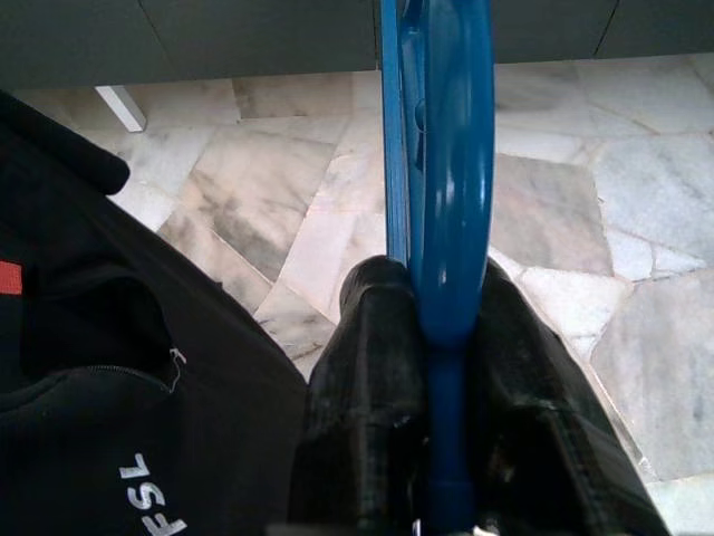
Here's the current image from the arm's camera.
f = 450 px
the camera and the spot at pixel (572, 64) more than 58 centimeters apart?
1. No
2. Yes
2. Yes
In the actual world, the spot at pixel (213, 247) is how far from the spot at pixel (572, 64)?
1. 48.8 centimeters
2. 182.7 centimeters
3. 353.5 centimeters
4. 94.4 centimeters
4. 94.4 centimeters
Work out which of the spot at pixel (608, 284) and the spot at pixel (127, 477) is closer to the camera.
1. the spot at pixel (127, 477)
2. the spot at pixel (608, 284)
1. the spot at pixel (127, 477)
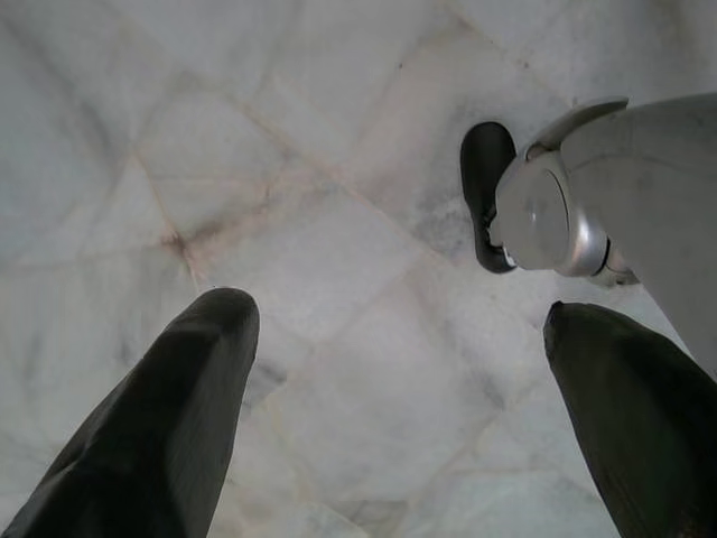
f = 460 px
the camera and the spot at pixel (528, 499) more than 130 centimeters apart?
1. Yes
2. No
2. No
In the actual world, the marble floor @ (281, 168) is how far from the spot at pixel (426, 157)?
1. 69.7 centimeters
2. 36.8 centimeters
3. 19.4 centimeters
3. 19.4 centimeters
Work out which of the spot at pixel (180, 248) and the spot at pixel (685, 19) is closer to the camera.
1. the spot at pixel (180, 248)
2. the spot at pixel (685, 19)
2. the spot at pixel (685, 19)
